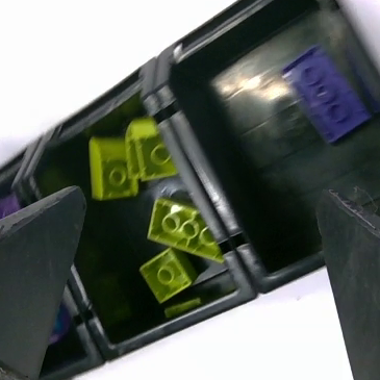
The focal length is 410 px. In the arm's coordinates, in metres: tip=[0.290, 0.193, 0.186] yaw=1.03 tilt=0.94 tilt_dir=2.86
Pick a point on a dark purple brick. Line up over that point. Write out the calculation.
Dark purple brick: at (325, 93)
Going straight down, the gripper lands at: (283, 177)
Offset right in the image ≈ 0.032 m
Offset up in the image ≈ 0.059 m
Image right, in the arm's axes = (cos(yaw), sin(yaw)) = (cos(1.03), sin(1.03)) = (0.515, 0.857)
Image up, in the arm's axes = (-sin(yaw), cos(yaw)) = (-0.857, 0.515)
Move = offset right · image right + offset up · image up = 0.032 · (0.515, 0.857) + 0.059 · (-0.857, 0.515) = (-0.034, 0.058) m
Target = tip + move = (0.290, 0.193) + (-0.034, 0.058) = (0.256, 0.251) m
Length of the move = √((-0.034)² + 0.058²) = 0.067 m
Lined up before the move (within 0.02 m)? 0.067 ≥ 0.02, so no
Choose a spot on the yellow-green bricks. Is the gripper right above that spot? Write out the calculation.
Yellow-green bricks: at (180, 226)
Going straight down, the gripper lands at: (283, 177)
Offset right in the image ≈ -0.074 m
Offset up in the image ≈ -0.038 m
Image right, in the arm's axes = (cos(yaw), sin(yaw)) = (cos(1.03), sin(1.03)) = (0.515, 0.857)
Image up, in the arm's axes = (-sin(yaw), cos(yaw)) = (-0.857, 0.515)
Move = offset right · image right + offset up · image up = -0.074 · (0.515, 0.857) + (-0.038) · (-0.857, 0.515) = (-0.006, -0.083) m
Target = tip + move = (0.290, 0.193) + (-0.006, -0.083) = (0.284, 0.110) m
Length of the move = √((-0.006)² + (-0.083)²) = 0.083 m
Lined up (within 0.02 m)? 0.083 ≥ 0.02, so no
